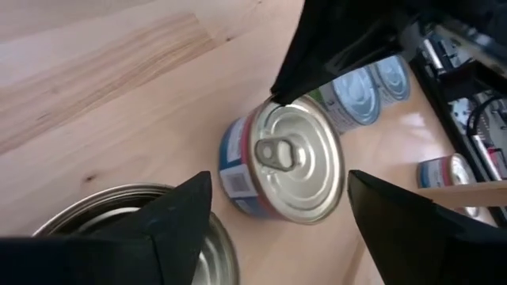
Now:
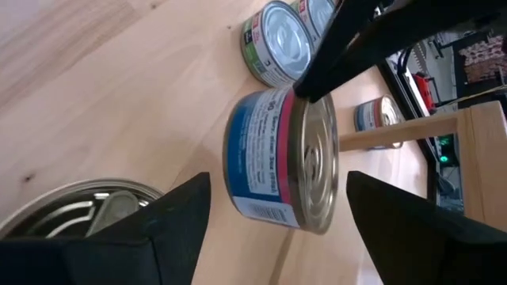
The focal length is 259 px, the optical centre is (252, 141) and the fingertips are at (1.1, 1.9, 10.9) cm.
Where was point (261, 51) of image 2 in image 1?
[325, 92]
